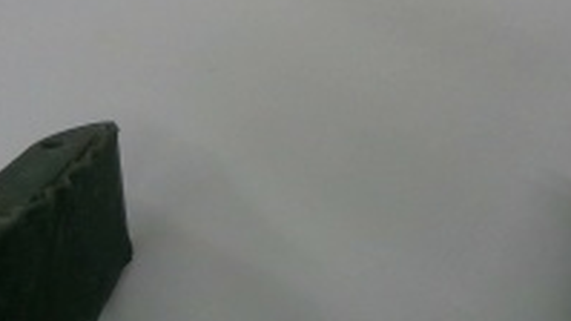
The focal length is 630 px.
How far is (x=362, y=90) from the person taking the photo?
11.7 cm

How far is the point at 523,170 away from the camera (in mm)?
110

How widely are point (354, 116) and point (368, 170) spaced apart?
11mm

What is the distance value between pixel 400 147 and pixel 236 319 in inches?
1.62

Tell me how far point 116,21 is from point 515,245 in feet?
0.284

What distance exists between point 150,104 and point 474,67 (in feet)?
0.205

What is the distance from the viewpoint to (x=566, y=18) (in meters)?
0.123

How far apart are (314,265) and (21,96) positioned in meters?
0.063

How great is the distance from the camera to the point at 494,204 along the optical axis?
4.25 inches

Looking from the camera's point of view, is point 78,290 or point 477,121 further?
point 477,121

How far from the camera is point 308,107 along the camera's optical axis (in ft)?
0.381

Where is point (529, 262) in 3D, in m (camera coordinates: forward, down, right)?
(0.104, 0.017, 0.041)

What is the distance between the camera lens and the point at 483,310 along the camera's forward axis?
10.1cm

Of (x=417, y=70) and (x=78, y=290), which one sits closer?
(x=78, y=290)

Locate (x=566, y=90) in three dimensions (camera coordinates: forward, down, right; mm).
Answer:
(116, -14, 54)

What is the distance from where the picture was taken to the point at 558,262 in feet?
0.340

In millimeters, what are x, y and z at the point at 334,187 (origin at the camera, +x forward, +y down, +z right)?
(110, 5, 9)

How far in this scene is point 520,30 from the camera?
0.122 metres

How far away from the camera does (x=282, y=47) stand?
122mm

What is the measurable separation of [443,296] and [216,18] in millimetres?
68
